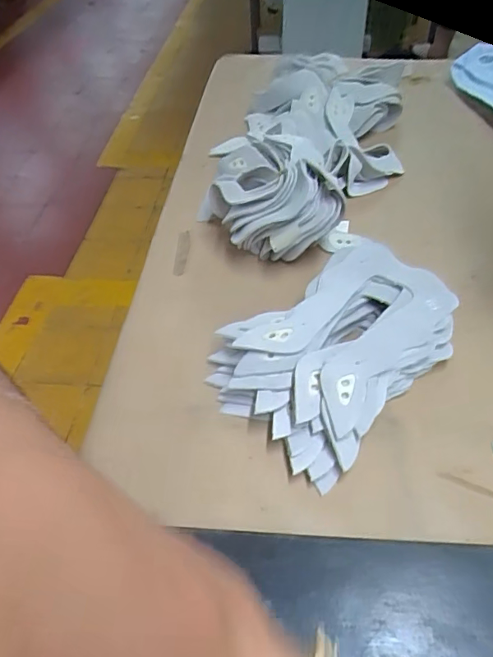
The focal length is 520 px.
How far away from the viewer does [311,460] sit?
0.905ft

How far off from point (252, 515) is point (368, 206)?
301mm

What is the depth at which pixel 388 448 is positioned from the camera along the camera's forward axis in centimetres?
28.5

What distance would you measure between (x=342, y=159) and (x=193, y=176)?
0.14m

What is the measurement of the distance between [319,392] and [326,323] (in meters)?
0.05

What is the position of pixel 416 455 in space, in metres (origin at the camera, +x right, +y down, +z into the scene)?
(0.094, 0.070, 0.285)

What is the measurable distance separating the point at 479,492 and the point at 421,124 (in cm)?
40.4

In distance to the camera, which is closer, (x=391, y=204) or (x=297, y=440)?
(x=297, y=440)

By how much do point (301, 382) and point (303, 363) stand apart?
0.01 m

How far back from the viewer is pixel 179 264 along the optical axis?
0.40 metres

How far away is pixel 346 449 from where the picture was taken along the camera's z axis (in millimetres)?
273

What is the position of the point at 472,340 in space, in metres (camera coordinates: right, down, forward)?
(0.153, 0.008, 0.350)

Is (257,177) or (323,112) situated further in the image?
(323,112)

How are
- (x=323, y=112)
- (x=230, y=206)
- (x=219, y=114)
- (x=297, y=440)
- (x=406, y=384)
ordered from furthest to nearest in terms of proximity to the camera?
(x=219, y=114) → (x=323, y=112) → (x=230, y=206) → (x=406, y=384) → (x=297, y=440)

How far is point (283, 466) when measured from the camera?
28.0 centimetres

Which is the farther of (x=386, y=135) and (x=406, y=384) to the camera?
(x=386, y=135)

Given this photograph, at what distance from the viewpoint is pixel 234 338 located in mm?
313

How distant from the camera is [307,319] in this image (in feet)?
1.02

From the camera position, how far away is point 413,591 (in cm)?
21.5

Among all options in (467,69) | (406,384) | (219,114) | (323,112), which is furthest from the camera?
(219,114)

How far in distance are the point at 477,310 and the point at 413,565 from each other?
20.7 cm

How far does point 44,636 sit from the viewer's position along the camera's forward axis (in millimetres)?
99

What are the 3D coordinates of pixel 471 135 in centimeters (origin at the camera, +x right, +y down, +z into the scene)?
(22.4, -19.3, 51.6)
